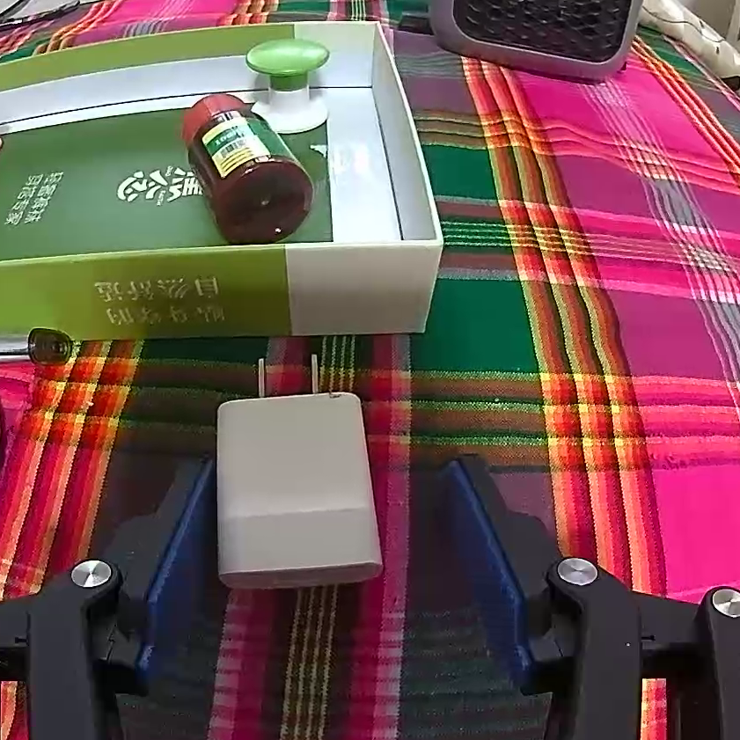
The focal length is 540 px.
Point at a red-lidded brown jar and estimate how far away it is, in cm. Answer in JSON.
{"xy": [245, 168], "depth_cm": 14.9}
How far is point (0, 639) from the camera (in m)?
0.062
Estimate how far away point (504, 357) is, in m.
0.146
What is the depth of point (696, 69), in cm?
30.5
